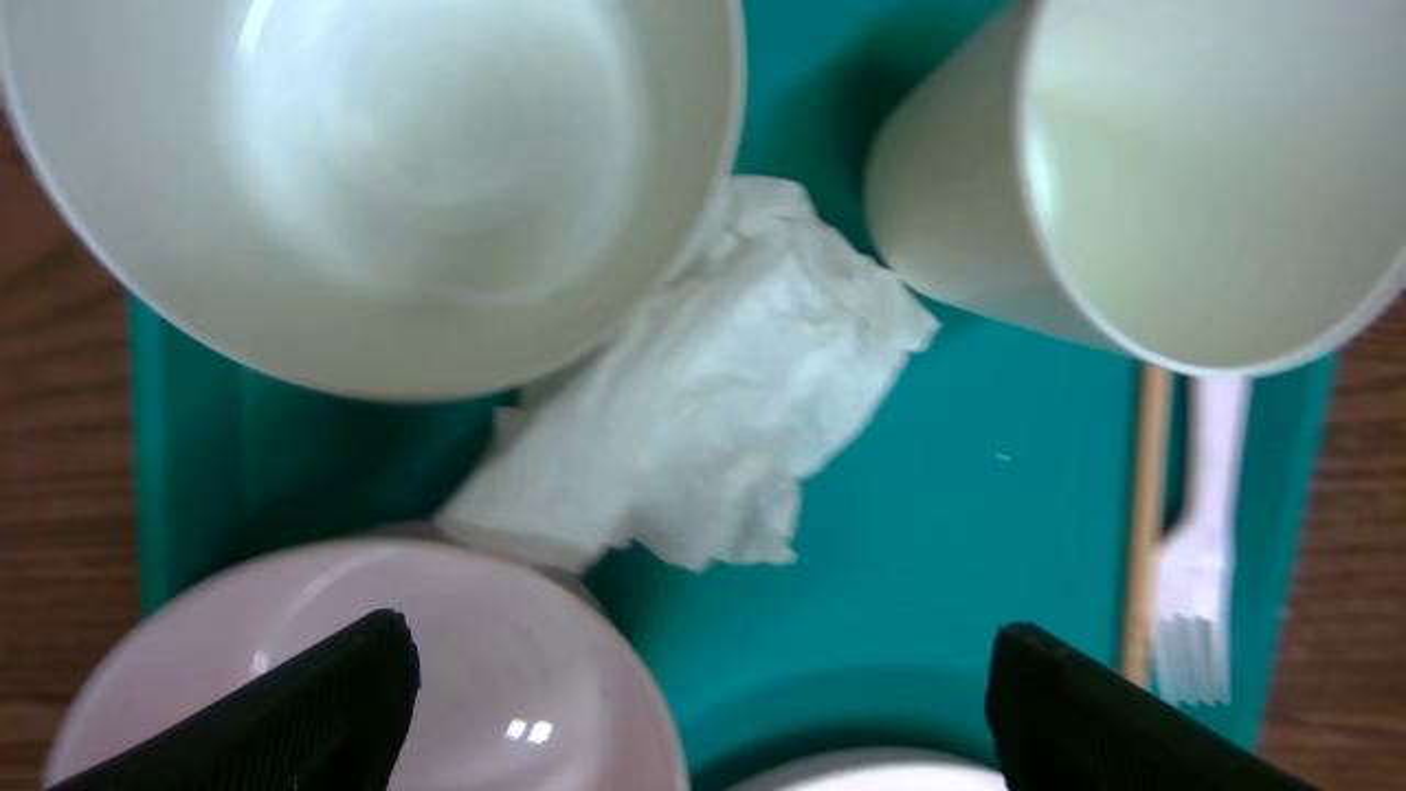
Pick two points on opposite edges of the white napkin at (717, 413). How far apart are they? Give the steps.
Real size ≈ 9.8 cm
Opposite edges: (565, 568), (869, 260)
Size in pixels = √((869 − 565)² + (568 − 260)²) = 433 px
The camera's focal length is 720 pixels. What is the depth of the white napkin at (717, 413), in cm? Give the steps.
Distance from the camera = focal length × real size / size in pixels = 720 × 9.8 / 433 = 16.3 cm
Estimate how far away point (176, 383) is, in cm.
15.5
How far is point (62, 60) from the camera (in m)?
0.119
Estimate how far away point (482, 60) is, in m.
0.164
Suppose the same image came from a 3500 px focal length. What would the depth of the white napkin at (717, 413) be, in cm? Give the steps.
Distance from the camera = focal length × real size / size in pixels = 3500 × 9.8 / 433 = 79.2 cm
